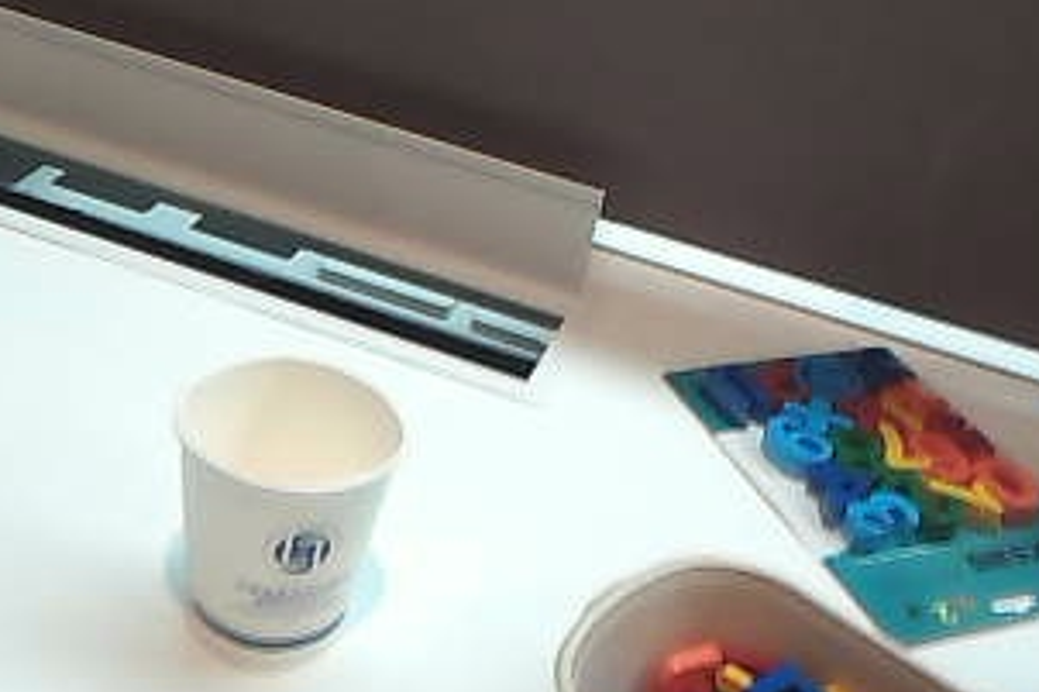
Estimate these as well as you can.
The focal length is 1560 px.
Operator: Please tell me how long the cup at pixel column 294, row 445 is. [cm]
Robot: 9.4 centimeters, roughly.
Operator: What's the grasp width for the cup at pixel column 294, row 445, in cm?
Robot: 6.1 centimeters
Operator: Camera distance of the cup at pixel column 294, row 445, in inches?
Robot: It's roughly 21.1 inches from the lens.
